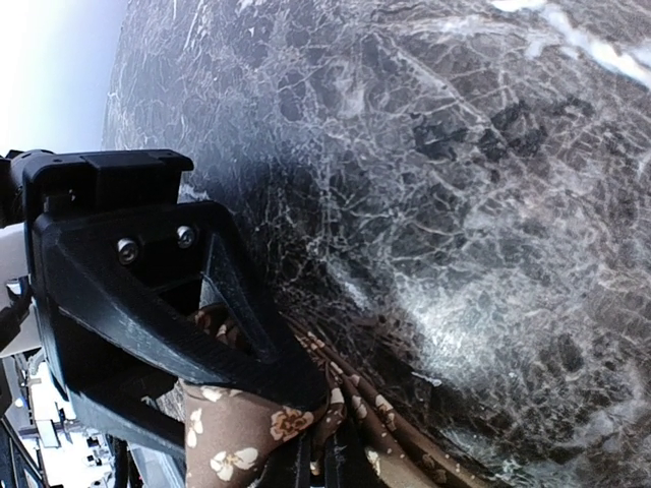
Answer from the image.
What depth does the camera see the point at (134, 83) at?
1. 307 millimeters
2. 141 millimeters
1
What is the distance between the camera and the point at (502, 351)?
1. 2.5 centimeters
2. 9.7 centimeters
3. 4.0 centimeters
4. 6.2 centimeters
4
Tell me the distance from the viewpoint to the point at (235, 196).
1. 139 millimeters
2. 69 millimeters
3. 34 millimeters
1
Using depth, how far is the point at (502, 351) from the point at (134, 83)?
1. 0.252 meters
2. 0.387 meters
2
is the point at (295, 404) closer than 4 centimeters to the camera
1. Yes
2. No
2
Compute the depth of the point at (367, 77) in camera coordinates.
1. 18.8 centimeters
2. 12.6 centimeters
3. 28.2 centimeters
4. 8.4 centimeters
4
